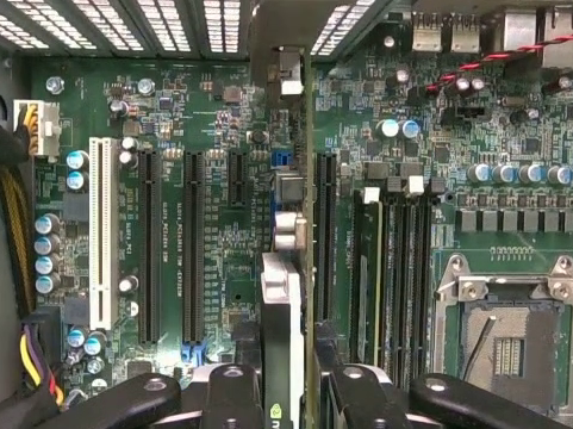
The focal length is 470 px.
- How far from the camera would you say the spot at pixel (160, 32) is? A rough figure will do.
- approx. 17 cm
- How far from the camera would you say the spot at pixel (442, 329) is? A rough figure will do.
- approx. 24 cm
- How far from the camera would you say the spot at pixel (245, 20) is? A rough figure will do.
- approx. 16 cm
- How far from the camera would you say the spot at pixel (382, 32) is? A rough figure will do.
- approx. 22 cm
- How far from the camera would you say the spot at pixel (10, 277) is? A rough figure will do.
- approx. 21 cm
- How far from the camera would you say the spot at pixel (446, 339) is? A rough figure will do.
- approx. 24 cm
